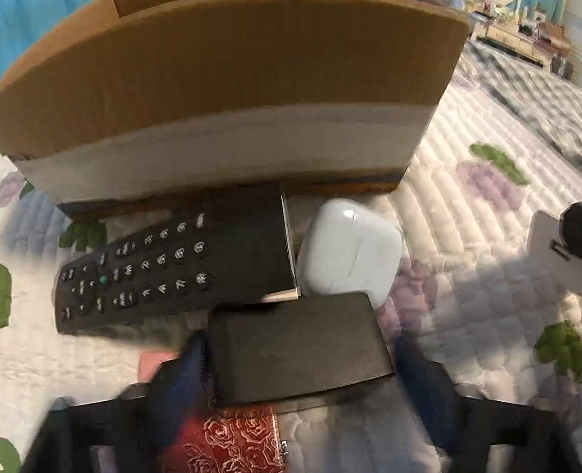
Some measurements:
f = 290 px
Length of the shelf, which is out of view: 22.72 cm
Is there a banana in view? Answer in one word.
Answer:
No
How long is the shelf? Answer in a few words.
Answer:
22.72 cm
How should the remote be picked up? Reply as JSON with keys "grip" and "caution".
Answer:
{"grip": "hold it gently by its long side edges", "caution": "avoid pressing the buttons"}
Tell me how far it is between the black box at (298, 350) and the red rose-patterned card at (229, 451).
Answer:
Roughly 60 millimeters
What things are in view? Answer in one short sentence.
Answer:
A cardboard box, a black remote, a white rounded case, a dark box-shaped object and a red rose-patterned item lie on a floral quilt.
